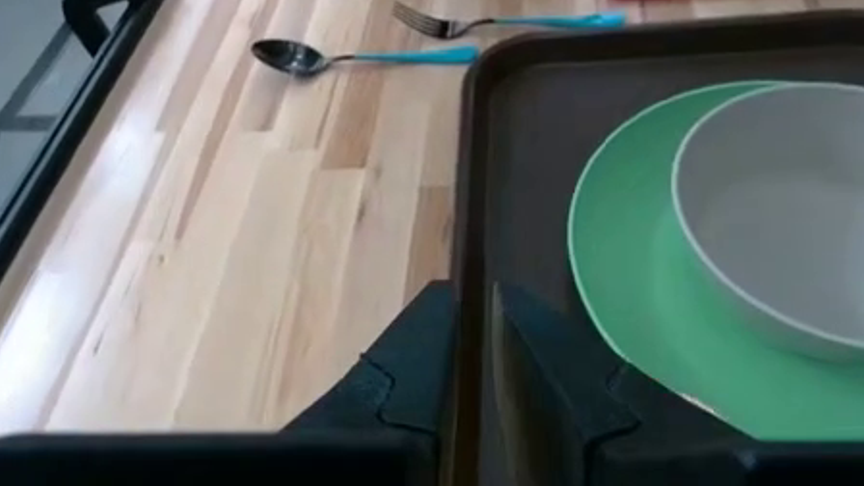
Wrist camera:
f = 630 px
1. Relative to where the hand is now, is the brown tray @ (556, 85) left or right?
right
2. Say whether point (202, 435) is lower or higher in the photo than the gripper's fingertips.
lower
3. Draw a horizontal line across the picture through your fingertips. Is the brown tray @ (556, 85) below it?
no
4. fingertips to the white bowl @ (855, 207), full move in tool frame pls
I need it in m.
0.26 metres to the right, 0.08 metres down, 0.27 metres forward
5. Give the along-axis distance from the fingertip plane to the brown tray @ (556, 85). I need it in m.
around 0.42 metres
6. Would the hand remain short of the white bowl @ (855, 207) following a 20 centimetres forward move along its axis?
yes
